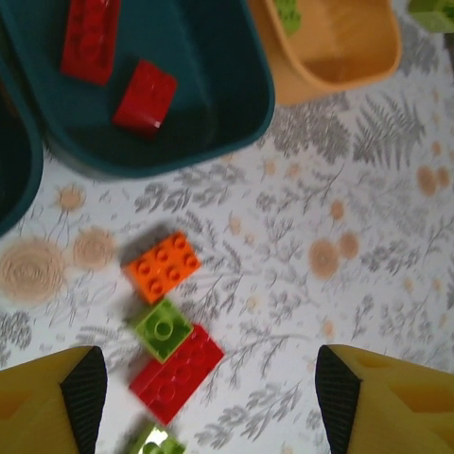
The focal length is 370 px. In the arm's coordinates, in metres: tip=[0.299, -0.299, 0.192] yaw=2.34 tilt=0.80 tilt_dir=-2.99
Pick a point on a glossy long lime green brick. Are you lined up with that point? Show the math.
Glossy long lime green brick: pixel (161, 326)
Going straight down, the gripper lands at: (75, 320)
Offset right in the image ≈ 0.055 m
Offset up in the image ≈ -0.006 m
Image right, in the arm's axes = (cos(yaw), sin(yaw)) = (cos(2.34), sin(2.34)) = (-0.696, 0.718)
Image up, in the arm's axes = (-sin(yaw), cos(yaw)) = (-0.718, -0.696)
Move = offset right × image right + offset up × image up = 0.055 × (-0.696, 0.718) + (-0.006) × (-0.718, -0.696) = (-0.034, 0.044) m
Goal = tip + move = (0.299, -0.299) + (-0.034, 0.044) = (0.265, -0.255) m
Length of the move = √((-0.034)² + 0.044²) = 0.056 m
Lined up (within 0.02 m)? 0.056 ≥ 0.02, so no
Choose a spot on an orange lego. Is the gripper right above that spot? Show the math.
Orange lego: pixel (169, 262)
Going straight down, the gripper lands at: (75, 320)
Offset right in the image ≈ 0.059 m
Offset up in the image ≈ 0.038 m
Image right, in the arm's axes = (cos(yaw), sin(yaw)) = (cos(2.34), sin(2.34)) = (-0.696, 0.718)
Image up, in the arm's axes = (-sin(yaw), cos(yaw)) = (-0.718, -0.696)
Move = offset right × image right + offset up × image up = 0.059 × (-0.696, 0.718) + 0.038 × (-0.718, -0.696) = (-0.068, 0.016) m
Goal = tip + move = (0.299, -0.299) + (-0.068, 0.016) = (0.231, -0.283) m
Length of the move = √((-0.068)² + 0.016²) = 0.070 m
Lined up (within 0.02 m)? 0.070 ≥ 0.02, so no
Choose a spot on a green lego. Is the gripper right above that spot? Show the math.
Green lego: pixel (439, 16)
Going straight down, the gripper lands at: (75, 320)
Offset right in the image ≈ 0.172 m
Offset up in the image ≈ 0.178 m
Image right, in the arm's axes = (cos(yaw), sin(yaw)) = (cos(2.34), sin(2.34)) = (-0.696, 0.718)
Image up, in the arm's axes = (-sin(yaw), cos(yaw)) = (-0.718, -0.696)
Move = offset right × image right + offset up × image up = 0.172 × (-0.696, 0.718) + 0.178 × (-0.718, -0.696) = (-0.248, 0.000) m
Goal = tip + move = (0.299, -0.299) + (-0.248, 0.000) = (0.051, -0.299) m
Length of the move = √((-0.248)² + 0.000²) = 0.248 m
Lined up (within 0.02 m)? 0.248 ≥ 0.02, so no
